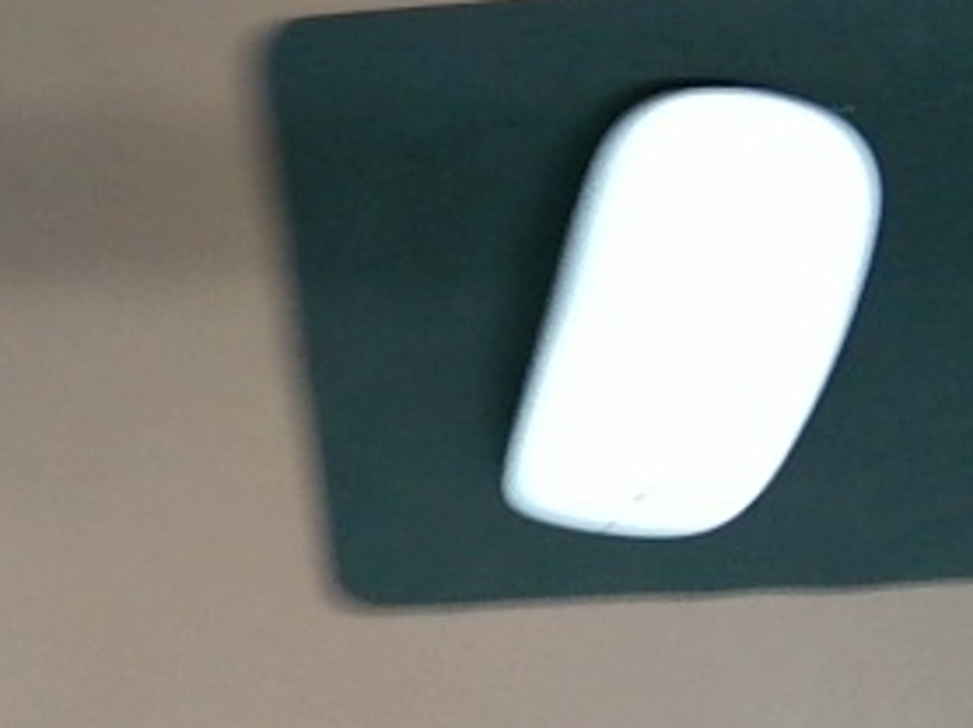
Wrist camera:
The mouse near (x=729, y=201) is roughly 2.4 inches across.
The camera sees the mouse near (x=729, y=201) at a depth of 10.8 inches.
